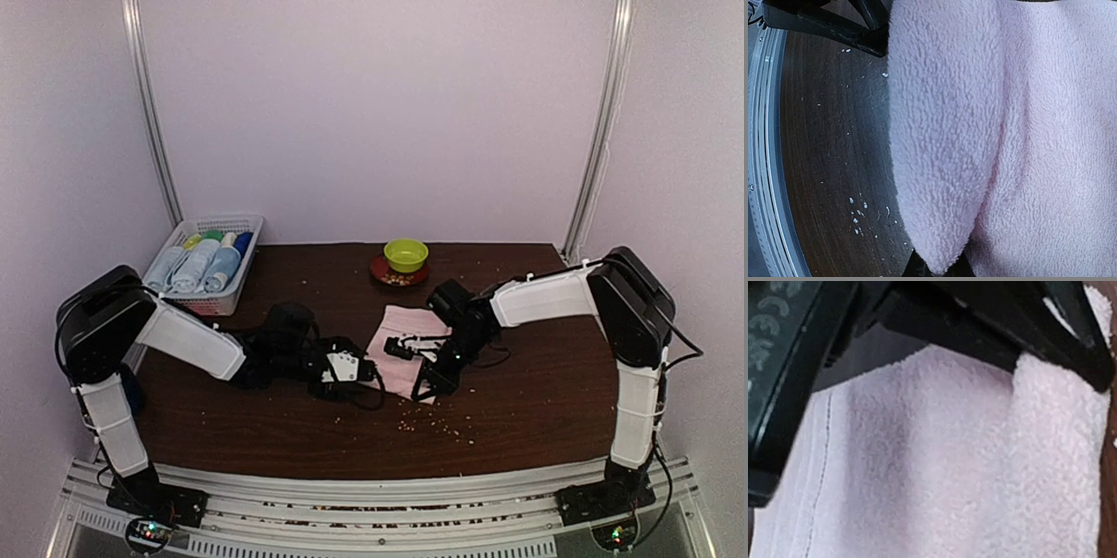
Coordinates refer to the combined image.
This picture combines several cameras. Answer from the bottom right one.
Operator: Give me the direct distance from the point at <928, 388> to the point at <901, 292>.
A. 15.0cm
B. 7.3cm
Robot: B
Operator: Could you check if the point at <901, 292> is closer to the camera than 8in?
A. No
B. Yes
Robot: B
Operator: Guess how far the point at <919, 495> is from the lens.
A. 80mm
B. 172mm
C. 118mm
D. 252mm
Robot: B
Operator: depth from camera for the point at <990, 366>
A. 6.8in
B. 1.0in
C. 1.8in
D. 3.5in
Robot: A
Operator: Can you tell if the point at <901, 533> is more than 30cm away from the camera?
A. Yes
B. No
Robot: B
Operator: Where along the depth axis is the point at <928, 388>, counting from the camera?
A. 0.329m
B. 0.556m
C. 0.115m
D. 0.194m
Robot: D
